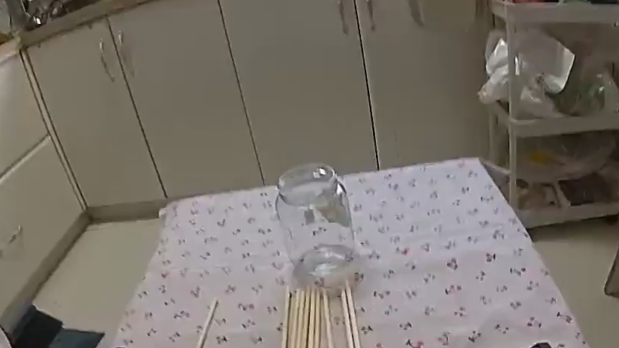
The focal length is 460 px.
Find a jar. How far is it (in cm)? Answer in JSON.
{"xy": [314, 204], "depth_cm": 50.5}
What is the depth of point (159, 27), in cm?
121.2
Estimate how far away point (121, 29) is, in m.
1.219
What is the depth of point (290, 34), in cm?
120.8
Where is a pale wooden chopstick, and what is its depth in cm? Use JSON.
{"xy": [326, 309], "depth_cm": 50.7}
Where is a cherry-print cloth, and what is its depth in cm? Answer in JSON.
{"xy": [455, 292], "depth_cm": 49.5}
